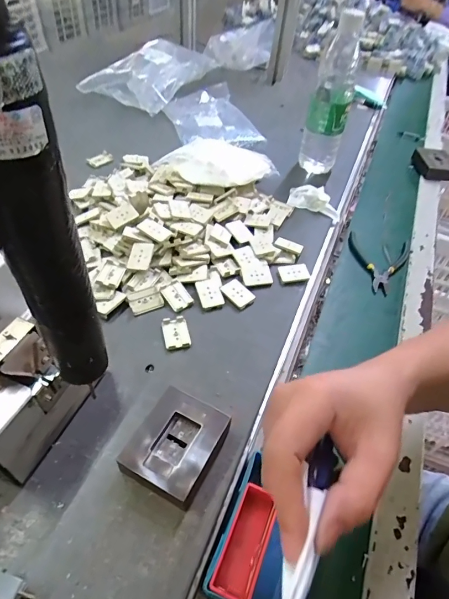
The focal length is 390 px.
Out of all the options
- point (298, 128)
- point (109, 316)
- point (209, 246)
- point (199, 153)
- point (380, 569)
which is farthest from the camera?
point (298, 128)

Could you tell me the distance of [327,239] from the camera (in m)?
0.599

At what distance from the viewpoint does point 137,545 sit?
30.0cm

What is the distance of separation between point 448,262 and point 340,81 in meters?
0.521

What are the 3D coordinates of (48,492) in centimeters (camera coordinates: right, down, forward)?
(-14.4, 15.8, 32.1)

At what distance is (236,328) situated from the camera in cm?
44.7

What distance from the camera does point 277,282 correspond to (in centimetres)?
49.3

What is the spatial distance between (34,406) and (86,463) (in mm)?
76

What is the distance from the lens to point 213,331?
1.440ft

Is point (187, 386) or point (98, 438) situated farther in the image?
point (187, 386)

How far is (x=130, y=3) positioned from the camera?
84.50 inches

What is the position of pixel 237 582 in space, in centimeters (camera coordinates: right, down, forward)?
(1.0, 21.2, 29.2)

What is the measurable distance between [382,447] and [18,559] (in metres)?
0.275

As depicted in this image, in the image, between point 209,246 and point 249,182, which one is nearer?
point 209,246

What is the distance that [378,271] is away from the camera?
1.842ft

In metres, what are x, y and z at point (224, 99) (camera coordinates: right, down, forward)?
(0.001, -0.408, 0.796)

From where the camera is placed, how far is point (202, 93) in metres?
0.787

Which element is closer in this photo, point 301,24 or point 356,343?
point 356,343

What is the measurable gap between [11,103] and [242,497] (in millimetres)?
316

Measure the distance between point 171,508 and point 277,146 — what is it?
2.146ft

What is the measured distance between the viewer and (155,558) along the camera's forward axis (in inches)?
11.59

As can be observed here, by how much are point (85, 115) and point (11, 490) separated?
66.6 cm

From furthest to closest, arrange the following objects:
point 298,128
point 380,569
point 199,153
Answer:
point 298,128 > point 199,153 > point 380,569
